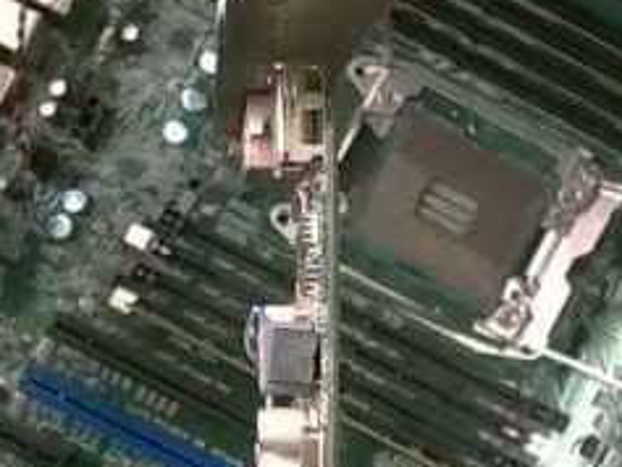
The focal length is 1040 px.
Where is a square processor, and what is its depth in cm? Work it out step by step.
Location: (455, 211)
Opposite edges: (406, 266), (472, 141)
Apparent size = √((472 - 406)² + (266 - 141)²) = 141 px
Physical size ≈ 4.8 cm
Depth = focal length × physical size / apparent size = 1040 × 4.8 / 141 = 35.4 cm
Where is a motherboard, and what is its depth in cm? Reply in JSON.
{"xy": [555, 463], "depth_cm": 35.1}
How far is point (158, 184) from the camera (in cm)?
34.9
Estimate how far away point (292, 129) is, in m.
0.149
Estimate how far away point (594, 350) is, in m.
0.350
